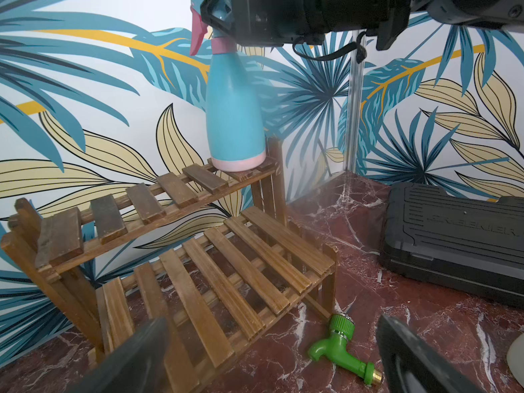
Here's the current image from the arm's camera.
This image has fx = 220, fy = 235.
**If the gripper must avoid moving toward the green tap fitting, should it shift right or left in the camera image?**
left

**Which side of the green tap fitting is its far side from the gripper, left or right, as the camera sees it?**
right

